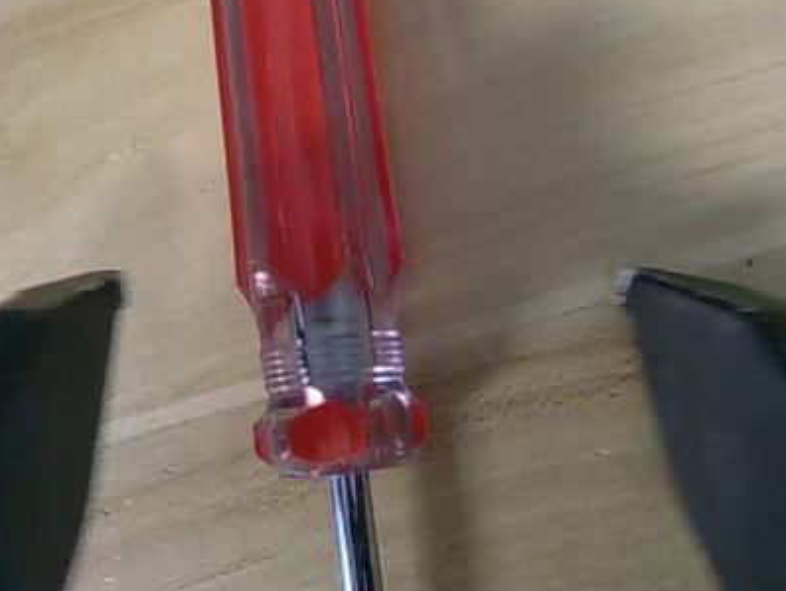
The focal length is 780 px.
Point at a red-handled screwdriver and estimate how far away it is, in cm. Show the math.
Location: (301, 151)
Endpoints: (237, 285), (399, 264)
Span in the image = sqrt((399 - 237)^2 + (285 - 264)^2) = 163 px
Physical span ≈ 2.3 cm
Depth = focal length * physical span / span in the image = 780 * 2.3 / 163 = 11.0 cm
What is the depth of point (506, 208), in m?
0.122
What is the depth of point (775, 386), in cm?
7.2
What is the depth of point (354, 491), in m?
0.105
